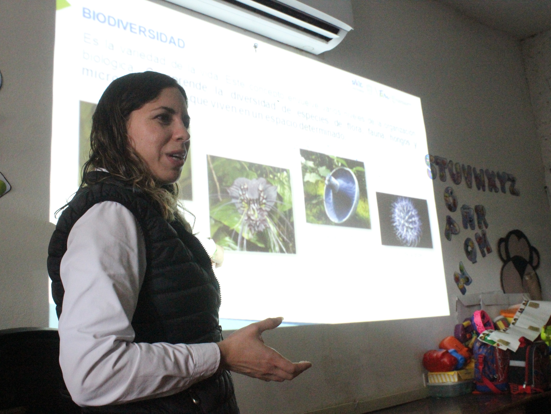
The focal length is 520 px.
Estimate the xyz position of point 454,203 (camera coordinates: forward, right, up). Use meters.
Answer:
(3.12, 1.08, 0.02)

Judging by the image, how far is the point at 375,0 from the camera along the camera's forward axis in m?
3.04

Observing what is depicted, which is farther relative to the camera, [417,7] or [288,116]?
[417,7]

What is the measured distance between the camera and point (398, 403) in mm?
2445

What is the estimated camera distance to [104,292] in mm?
729

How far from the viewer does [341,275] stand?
2.26 meters

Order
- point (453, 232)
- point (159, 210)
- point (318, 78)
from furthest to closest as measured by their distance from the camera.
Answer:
point (453, 232), point (318, 78), point (159, 210)

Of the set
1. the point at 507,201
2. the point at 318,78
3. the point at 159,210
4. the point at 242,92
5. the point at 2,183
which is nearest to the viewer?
the point at 159,210

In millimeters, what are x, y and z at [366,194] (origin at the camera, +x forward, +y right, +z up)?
(2525, 443, 61)

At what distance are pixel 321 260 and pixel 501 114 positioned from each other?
95.4 inches

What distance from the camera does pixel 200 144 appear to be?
190 centimetres

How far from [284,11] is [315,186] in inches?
30.2

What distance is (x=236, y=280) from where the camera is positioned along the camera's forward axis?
6.11ft

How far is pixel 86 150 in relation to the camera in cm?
158

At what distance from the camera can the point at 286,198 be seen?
7.09ft

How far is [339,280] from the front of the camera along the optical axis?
225 cm

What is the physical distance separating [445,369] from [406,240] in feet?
2.17

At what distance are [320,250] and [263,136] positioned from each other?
0.54 m

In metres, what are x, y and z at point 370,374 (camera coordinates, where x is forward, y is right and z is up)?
(2.37, 0.43, -0.77)

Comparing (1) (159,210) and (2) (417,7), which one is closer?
(1) (159,210)

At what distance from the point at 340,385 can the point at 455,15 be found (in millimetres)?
2798

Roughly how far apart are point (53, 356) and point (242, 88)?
128cm
